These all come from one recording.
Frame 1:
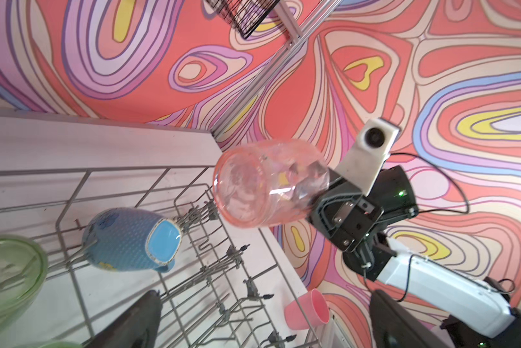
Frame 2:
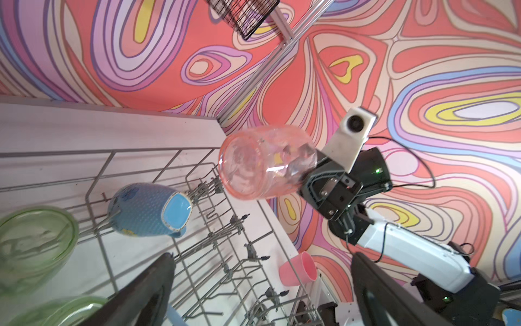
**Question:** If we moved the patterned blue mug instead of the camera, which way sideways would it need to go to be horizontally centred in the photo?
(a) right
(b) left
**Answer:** a

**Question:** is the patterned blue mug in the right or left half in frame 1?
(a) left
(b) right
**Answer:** a

